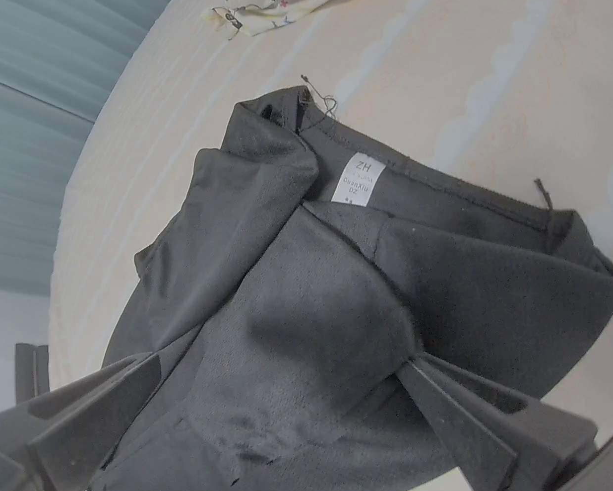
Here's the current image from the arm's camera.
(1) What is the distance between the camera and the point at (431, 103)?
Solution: Approximately 0.118 m
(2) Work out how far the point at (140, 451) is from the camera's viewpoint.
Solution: Approximately 0.173 m
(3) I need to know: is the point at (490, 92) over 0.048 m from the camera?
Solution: Yes
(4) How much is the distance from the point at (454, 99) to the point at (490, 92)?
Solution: Approximately 0.019 m
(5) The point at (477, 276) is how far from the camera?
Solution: Approximately 0.088 m
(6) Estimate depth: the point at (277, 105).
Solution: Approximately 0.154 m
